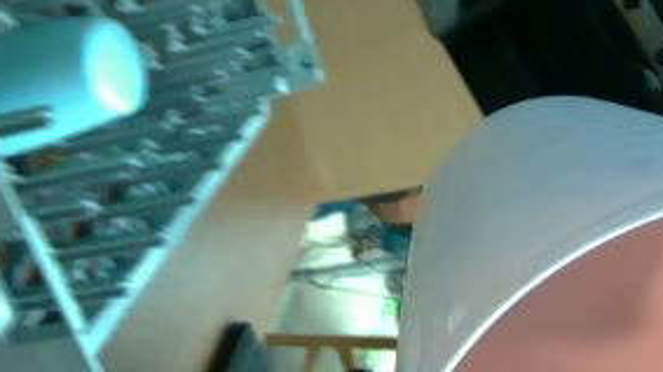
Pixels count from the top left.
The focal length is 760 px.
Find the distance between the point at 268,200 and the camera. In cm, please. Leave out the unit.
88.4
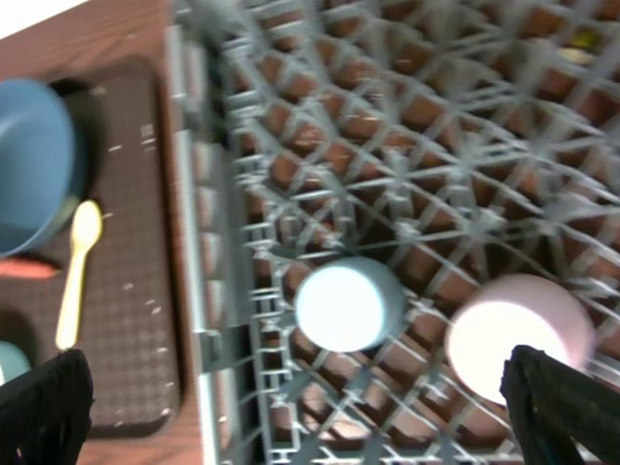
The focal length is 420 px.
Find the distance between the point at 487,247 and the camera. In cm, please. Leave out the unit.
35.1
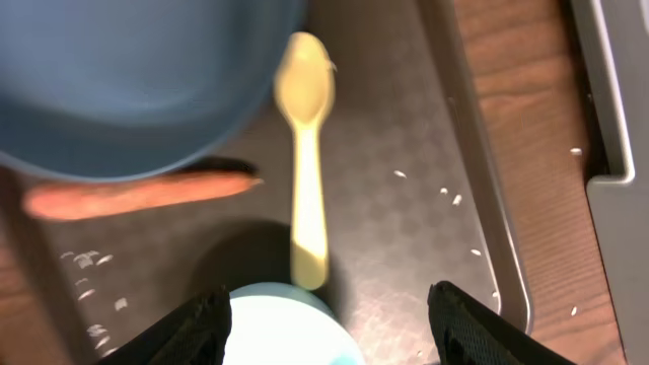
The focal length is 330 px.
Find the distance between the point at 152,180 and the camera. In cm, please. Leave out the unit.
19.2
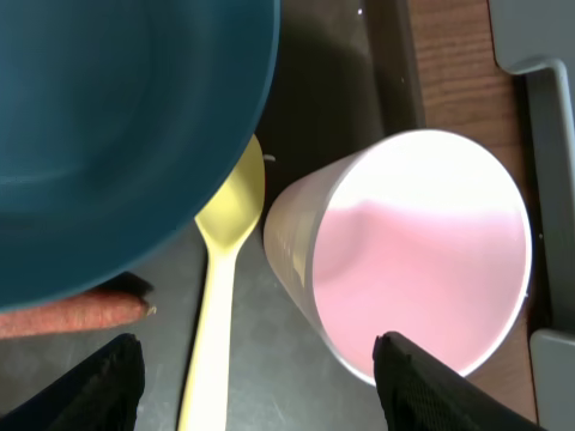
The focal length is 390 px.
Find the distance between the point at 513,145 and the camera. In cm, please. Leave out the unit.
23.4
